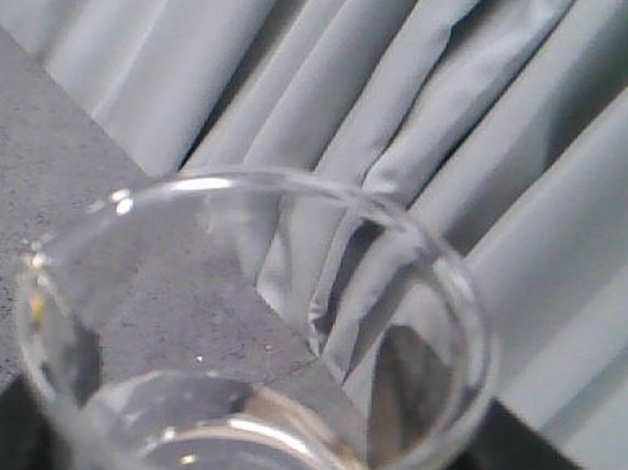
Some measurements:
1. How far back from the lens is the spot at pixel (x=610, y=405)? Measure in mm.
About 563 millimetres.
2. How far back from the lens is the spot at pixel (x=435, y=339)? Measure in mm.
About 94 millimetres.
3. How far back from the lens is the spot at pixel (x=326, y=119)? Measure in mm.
About 614 millimetres.
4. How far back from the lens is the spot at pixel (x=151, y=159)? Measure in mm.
About 685 millimetres.
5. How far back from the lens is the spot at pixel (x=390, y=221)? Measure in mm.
About 93 millimetres.
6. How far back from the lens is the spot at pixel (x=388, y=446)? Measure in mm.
About 112 millimetres.
